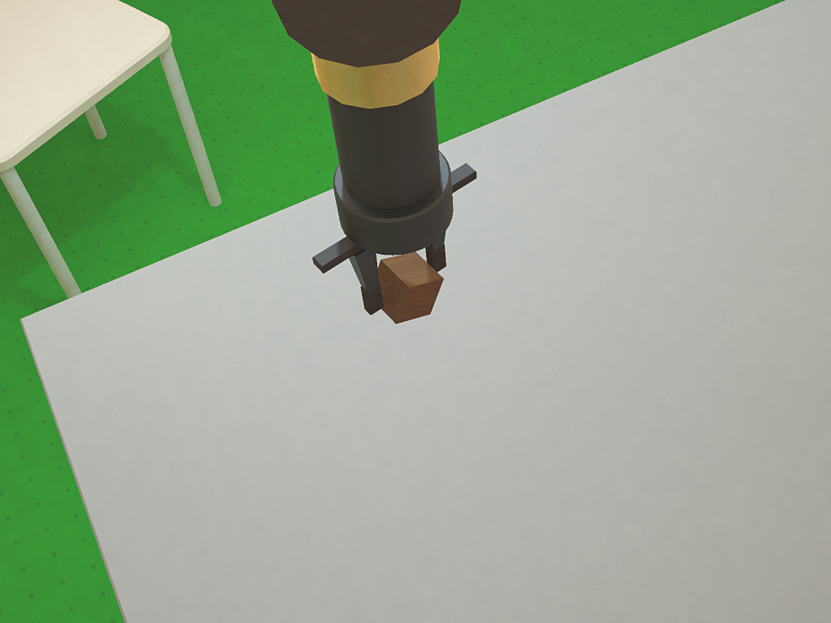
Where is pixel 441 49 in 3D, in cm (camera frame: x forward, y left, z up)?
(254.1, -6.5, 64.3)

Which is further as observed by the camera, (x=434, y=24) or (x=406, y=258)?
(x=406, y=258)

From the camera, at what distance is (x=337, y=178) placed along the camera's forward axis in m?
0.533

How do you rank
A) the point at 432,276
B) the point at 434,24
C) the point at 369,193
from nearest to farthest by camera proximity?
the point at 434,24, the point at 369,193, the point at 432,276

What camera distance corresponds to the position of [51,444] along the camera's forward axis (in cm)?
194.2

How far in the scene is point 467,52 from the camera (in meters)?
2.527

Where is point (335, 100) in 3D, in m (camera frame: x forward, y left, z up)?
(0.469, 0.036, 0.096)

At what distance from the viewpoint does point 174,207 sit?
2286 millimetres

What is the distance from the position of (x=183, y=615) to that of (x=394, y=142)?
0.442 meters

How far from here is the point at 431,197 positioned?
0.521 m

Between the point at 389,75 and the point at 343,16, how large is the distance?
0.153 feet

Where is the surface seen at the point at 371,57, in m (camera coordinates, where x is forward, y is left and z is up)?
(0.420, 0.018, 0.103)

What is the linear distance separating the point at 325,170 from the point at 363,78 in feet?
6.224

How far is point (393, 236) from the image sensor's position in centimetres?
52.3

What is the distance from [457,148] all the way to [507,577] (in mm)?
447

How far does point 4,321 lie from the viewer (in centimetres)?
212.7

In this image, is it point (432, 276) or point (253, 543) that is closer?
point (432, 276)

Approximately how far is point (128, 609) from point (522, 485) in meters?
0.309

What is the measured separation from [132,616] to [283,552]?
0.388ft

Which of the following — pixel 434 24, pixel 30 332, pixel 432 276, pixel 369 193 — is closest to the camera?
pixel 434 24

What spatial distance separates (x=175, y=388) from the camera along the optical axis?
88.1 centimetres

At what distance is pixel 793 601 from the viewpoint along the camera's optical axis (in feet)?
2.409

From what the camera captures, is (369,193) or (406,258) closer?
(369,193)
